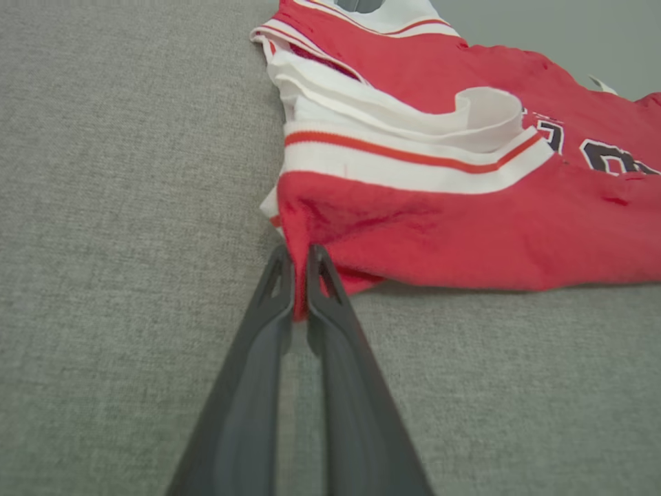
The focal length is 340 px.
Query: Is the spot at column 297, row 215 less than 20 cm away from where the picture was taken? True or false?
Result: true
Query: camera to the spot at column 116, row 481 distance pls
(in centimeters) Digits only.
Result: 7.9
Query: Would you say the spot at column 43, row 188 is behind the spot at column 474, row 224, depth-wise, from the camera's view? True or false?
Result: false
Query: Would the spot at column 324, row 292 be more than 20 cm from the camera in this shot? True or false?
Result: false
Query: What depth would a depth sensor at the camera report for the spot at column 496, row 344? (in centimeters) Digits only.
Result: 13.5
